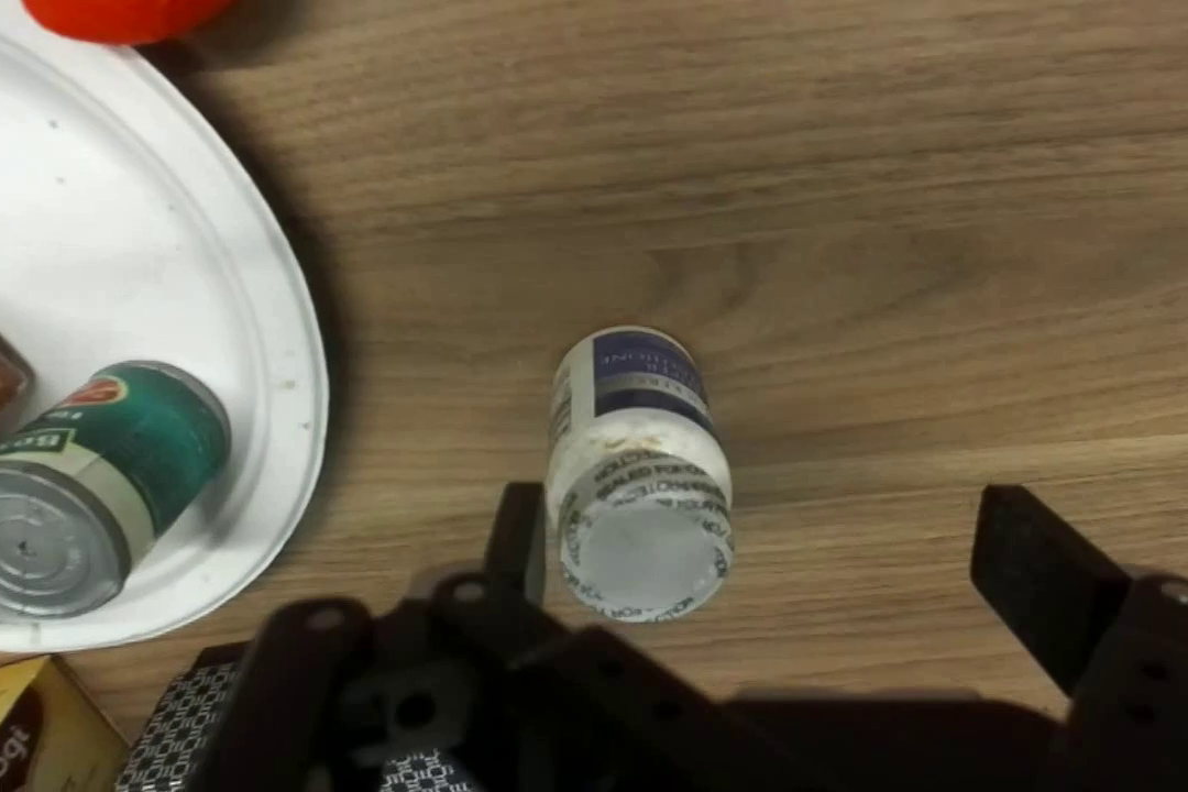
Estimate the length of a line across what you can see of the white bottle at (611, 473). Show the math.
Real span ≈ 4.4 cm
Edges: (546, 475), (728, 471)
Span in the image = √((728 - 546)² + (475 - 471)²) = 182 px
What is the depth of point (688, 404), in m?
0.209
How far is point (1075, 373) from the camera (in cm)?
25.7
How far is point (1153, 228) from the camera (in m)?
0.235
